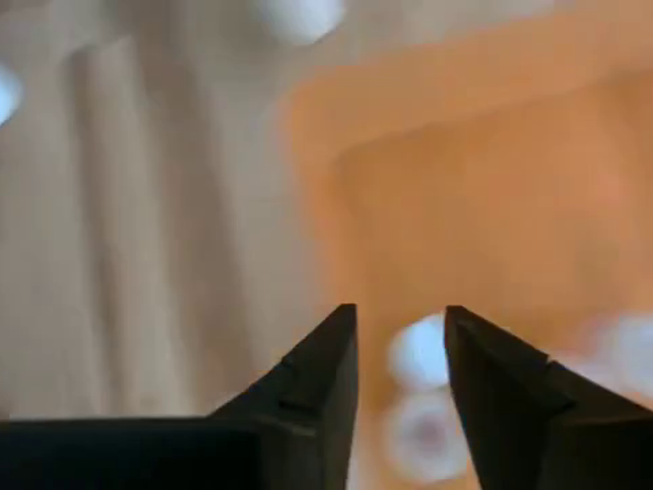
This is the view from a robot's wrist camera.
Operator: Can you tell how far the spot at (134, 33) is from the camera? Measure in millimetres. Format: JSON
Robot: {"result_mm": 294}
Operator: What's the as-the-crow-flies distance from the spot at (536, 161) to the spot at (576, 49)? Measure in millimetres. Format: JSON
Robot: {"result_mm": 73}
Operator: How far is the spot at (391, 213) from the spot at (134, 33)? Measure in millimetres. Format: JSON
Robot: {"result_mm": 204}
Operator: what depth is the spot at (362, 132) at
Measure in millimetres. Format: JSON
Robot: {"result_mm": 258}
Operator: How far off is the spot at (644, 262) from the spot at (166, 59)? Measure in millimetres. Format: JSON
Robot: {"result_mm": 306}
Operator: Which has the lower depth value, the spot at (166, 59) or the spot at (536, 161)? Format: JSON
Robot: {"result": "spot at (536, 161)"}
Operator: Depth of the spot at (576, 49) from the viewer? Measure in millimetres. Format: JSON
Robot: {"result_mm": 245}
